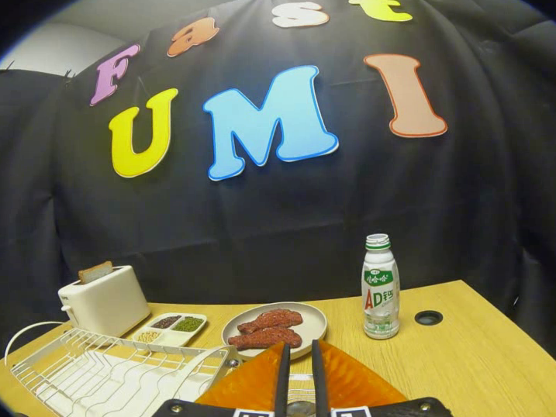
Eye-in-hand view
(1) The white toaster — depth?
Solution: 0.439 m
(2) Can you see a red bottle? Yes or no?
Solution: No
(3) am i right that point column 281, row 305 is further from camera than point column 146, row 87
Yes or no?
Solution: No
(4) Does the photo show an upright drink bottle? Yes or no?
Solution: Yes
